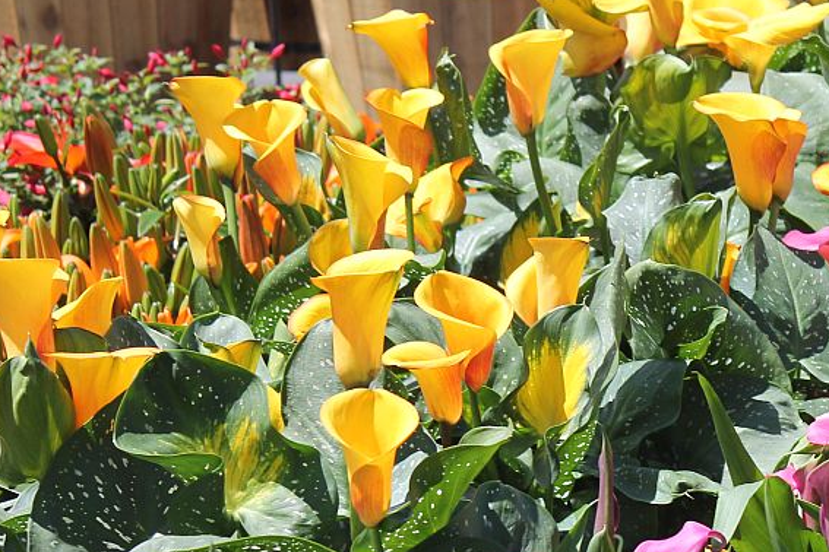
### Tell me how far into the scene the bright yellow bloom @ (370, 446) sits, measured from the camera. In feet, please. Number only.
5.3

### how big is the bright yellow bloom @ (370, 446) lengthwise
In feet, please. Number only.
0.3

